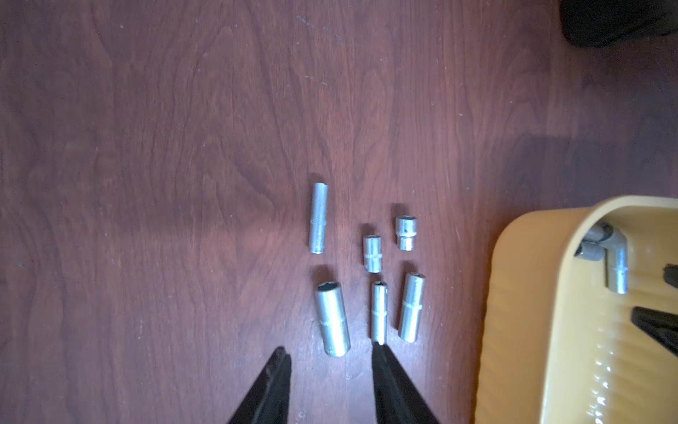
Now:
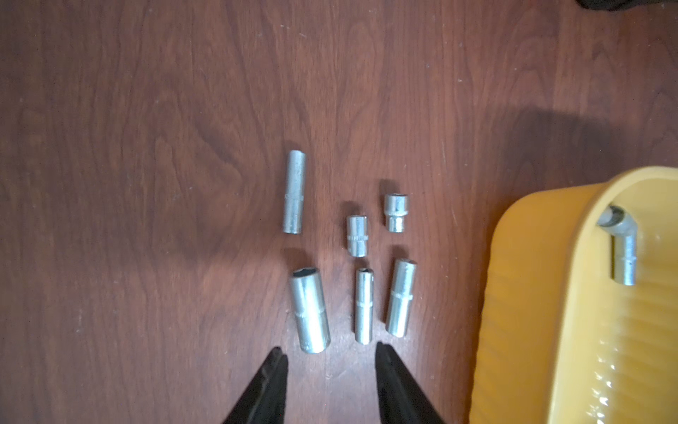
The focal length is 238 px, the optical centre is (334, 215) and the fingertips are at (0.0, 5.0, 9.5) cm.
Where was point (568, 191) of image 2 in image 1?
[558, 213]
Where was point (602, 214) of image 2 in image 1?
[589, 234]
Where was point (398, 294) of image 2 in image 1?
[408, 304]
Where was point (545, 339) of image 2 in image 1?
[538, 344]
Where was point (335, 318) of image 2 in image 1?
[354, 325]
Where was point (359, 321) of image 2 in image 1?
[375, 328]
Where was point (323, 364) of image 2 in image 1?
[343, 366]
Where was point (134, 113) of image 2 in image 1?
[185, 155]
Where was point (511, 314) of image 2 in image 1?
[510, 322]
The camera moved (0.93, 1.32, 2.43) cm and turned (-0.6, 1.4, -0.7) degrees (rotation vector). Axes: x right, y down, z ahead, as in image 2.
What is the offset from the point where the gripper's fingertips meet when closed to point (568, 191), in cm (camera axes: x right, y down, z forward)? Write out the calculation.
Same point in image 1: (558, 213)
Lens distortion: small
Without the rotation = (558, 213) rotated by (0.6, -1.4, 0.7) degrees = (547, 213)
Shift in y = 213 - 191 = 22 px
Pixels from centre = 213 - 215 = -2 px
Depth = (focal length × move down - pixels from centre × move ahead) / shift = (238 × 1.32 - (-2) × 2.43) / 22 = (314.16 - (-4.86)) / 22 = 319.02 / 22 = 14.5 cm
Right of the camera = (x - centre x) × depth / focal length = (568 - 334) × 14.5 / 238 = 14.3 cm
Down from the camera = (y - centre y) × depth / focal length = (191 - 215) × 14.5 / 238 = -1.5 cm
Offset = (right, down, depth) - fingertips = (14.3, -1.5, 14.5) - (0.0, 5.0, 9.5) = (14.3, -6.5, 5.0) cm
Between the fingers? no
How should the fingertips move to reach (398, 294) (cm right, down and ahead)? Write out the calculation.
Same point in image 1: (408, 304)
Lens distortion: small
Without the rotation = (408, 304) rotated by (0.6, -1.4, 0.7) degrees = (400, 301)
Shift in y = 301 - 294 = 7 px, too small to triangulate
Depth by eye ≈ 16.1 cm
Right of the camera ≈ 4.3 cm
Down from the camera ≈ 5.0 cm
Offset = (right, down, depth) - fingertips = (4.3, 5.0, 16.1) - (0.0, 5.0, 9.5) = (4.3, 0.0, 6.6) cm
Between the fingers? no
